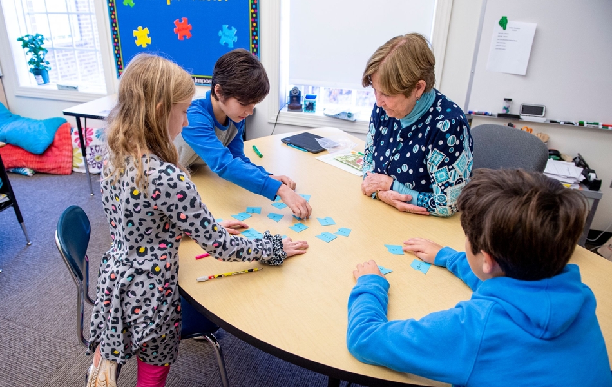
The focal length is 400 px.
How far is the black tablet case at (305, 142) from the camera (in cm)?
224.8
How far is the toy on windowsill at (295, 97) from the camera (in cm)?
348.0
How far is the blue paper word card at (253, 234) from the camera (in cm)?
134.0
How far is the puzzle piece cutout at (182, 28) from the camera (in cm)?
343.6
